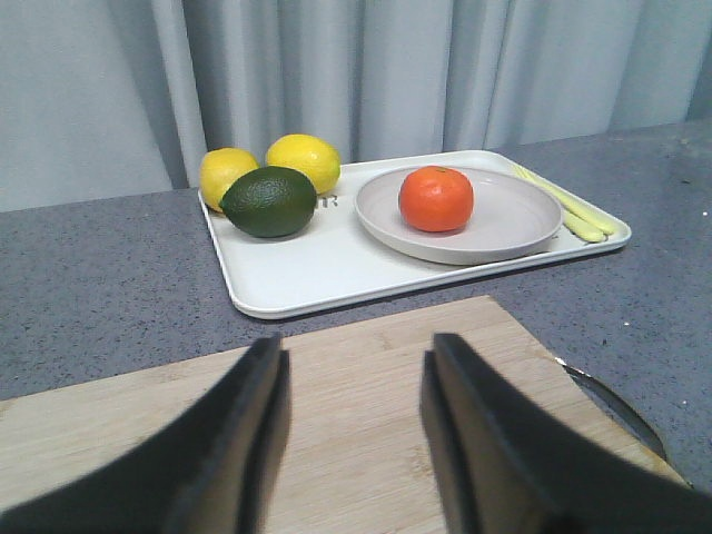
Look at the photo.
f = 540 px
Input: What depth would a depth sensor at the camera report for point (670,398) (inches)? Number only.
Output: 13.4
Input: Which one is more in the foreground, point (656,491) or point (384,141)?
Output: point (656,491)
Input: which of point (612,65) and point (481,422) does the camera see from farther away
Output: point (612,65)
Input: Say the depth of point (441,164). Answer in inches. Number only.
Output: 27.2
Input: Depth of point (366,165) from the viewer (inches)? Number only.
Output: 25.9
Input: How far apart are point (366,165) and point (441,164) in real space, point to point (inches)? Number only.
Output: 4.0
Input: Measure point (384,141) to point (612,65), straight line. Answer in inches. Number only.
Output: 14.5
